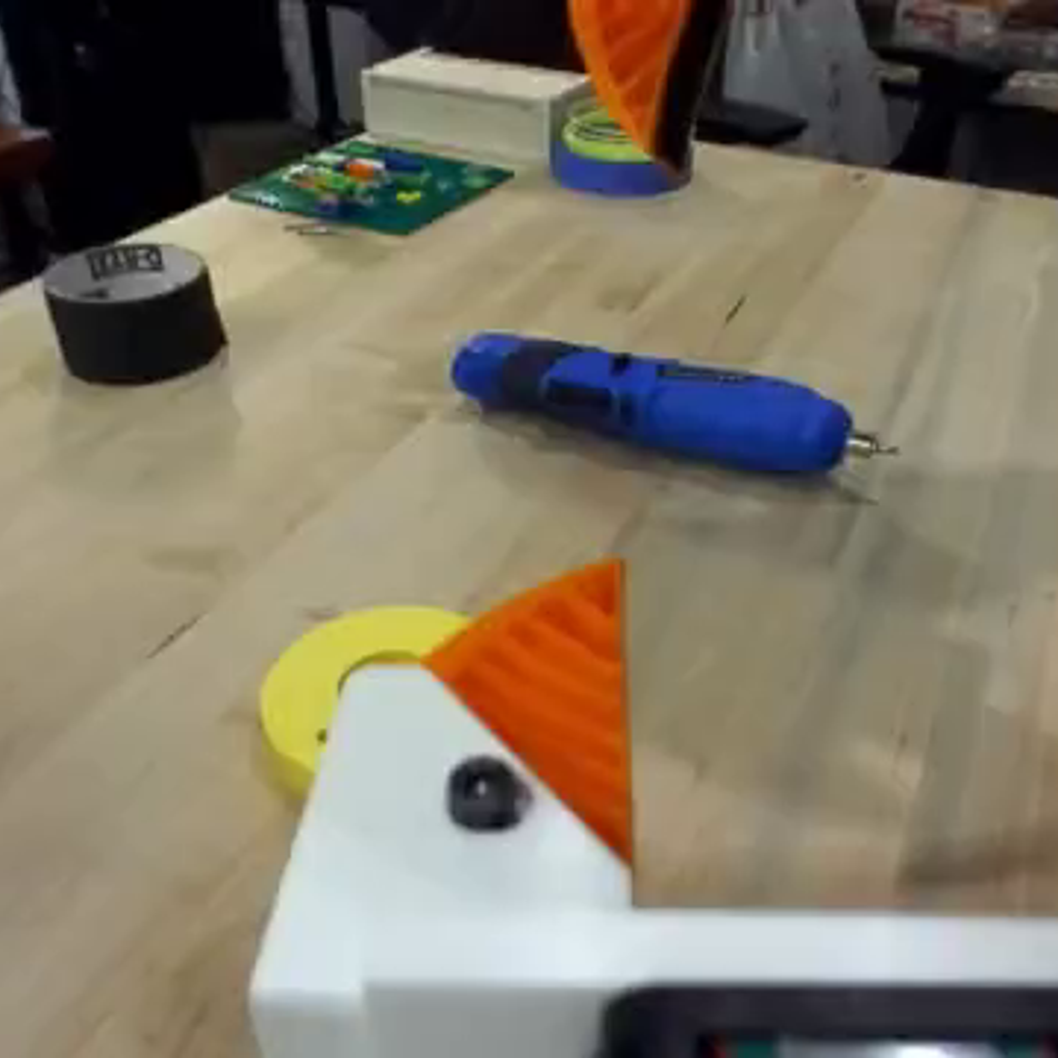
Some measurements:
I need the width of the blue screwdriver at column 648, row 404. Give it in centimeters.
approximately 4.5 centimeters
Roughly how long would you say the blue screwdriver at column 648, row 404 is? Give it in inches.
approximately 8.9 inches
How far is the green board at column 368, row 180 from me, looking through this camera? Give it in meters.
approximately 0.869 meters
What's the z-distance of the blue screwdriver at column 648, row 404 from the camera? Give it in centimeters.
approximately 52.5 centimeters
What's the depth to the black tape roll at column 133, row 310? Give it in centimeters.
approximately 57.1 centimeters
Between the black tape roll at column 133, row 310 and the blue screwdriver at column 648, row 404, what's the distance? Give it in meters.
approximately 0.283 meters
